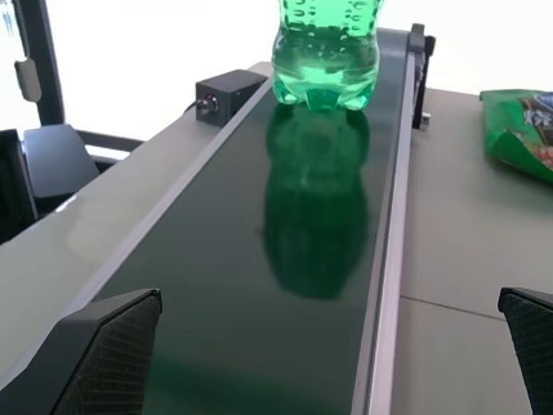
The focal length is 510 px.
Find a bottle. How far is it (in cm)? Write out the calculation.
Pixel: (325, 21)
Endpoints: (280, 23), (375, 28)
Span in the image = √((375 − 280)² + (28 − 23)²) = 95 px
Real span ≈ 5.3 cm
Depth = focal length × real span ÷ span in the image = 510 × 5.3 ÷ 95 = 28.5 cm
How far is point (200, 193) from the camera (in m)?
0.215
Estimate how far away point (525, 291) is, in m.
0.097
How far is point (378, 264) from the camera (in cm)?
18.2
